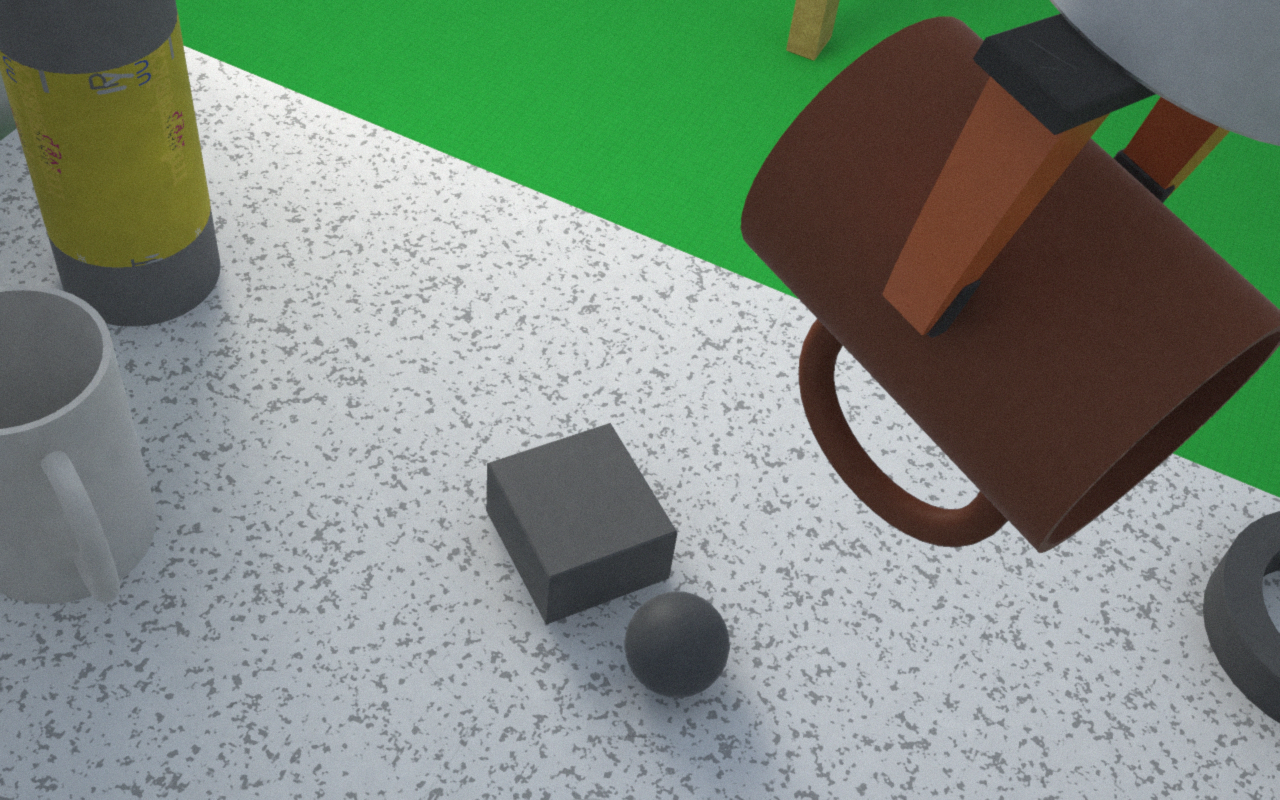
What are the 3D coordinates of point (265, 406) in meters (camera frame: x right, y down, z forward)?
(-0.174, 0.003, 0.698)

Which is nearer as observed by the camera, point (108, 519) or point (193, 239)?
point (108, 519)

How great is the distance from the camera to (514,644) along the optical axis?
0.628 meters

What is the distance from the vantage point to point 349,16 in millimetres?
1926

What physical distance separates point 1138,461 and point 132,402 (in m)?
0.478

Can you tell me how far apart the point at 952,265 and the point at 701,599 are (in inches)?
12.58

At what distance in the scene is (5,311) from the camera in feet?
1.936

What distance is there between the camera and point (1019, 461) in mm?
329

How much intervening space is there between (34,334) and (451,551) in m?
0.193

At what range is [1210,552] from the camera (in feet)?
2.271

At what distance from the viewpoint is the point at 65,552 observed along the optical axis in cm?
59.7

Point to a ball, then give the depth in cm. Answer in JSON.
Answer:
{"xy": [677, 644], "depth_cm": 58.9}

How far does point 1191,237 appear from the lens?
1.098ft

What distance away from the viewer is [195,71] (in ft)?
2.793

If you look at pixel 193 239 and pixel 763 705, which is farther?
pixel 193 239

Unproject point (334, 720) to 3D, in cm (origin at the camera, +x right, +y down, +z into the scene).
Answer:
(-12.2, 12.8, 59.8)

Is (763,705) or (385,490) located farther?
(385,490)

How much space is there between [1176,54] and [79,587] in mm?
497

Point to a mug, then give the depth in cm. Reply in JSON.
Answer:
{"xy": [66, 454], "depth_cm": 56.0}
